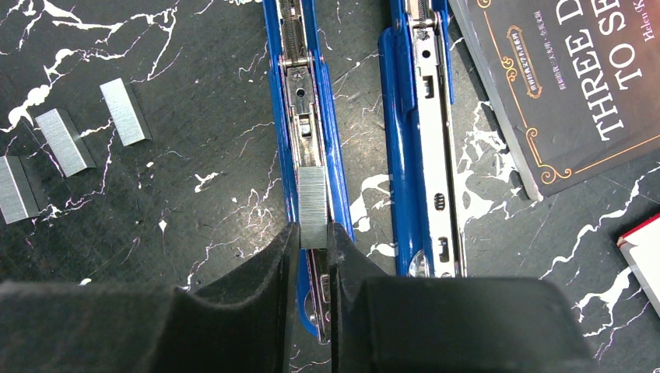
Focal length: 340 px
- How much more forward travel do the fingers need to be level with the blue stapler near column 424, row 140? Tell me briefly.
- 1.5 inches from the fingertips.
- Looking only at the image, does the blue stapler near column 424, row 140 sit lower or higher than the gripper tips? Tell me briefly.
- In the image, the blue stapler near column 424, row 140 appears higher than the gripper tips.
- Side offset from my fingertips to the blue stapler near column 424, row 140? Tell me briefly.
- From here, 2.1 inches right.
